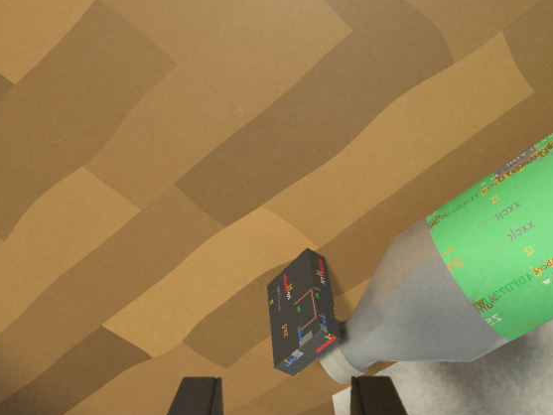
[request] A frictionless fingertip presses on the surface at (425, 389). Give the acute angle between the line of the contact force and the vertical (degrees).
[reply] 90
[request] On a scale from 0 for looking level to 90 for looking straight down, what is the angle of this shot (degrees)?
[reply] 51
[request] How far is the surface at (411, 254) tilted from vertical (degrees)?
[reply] 4
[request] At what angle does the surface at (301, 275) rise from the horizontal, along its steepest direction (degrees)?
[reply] 90
